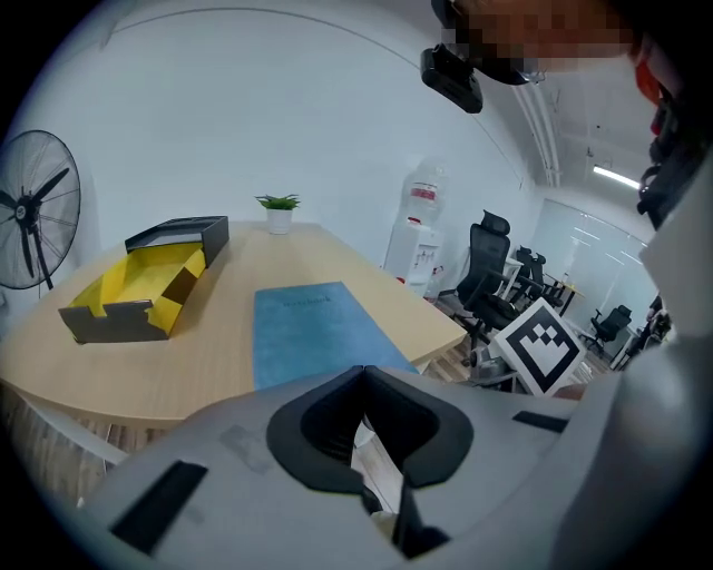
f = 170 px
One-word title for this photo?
Office
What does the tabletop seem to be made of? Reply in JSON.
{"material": "wood or wood laminate"}
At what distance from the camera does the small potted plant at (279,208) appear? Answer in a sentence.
From where the picture was taken, the small potted plant at (279,208) is about 57.0 centimetres away.
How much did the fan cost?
Can't tell from a photo.
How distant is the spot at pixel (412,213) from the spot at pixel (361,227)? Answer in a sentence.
The real-world distance between the spot at pixel (361,227) and the spot at pixel (412,213) is approximately 39.1 centimetres.
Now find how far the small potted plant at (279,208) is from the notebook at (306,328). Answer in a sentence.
Taking depth into account, the notebook at (306,328) and the small potted plant at (279,208) are 56.4 centimetres apart.
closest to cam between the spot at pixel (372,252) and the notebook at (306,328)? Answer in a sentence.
The spot at pixel (372,252) and the notebook at (306,328) differ in depth, and the closer of them is the notebook at (306,328).
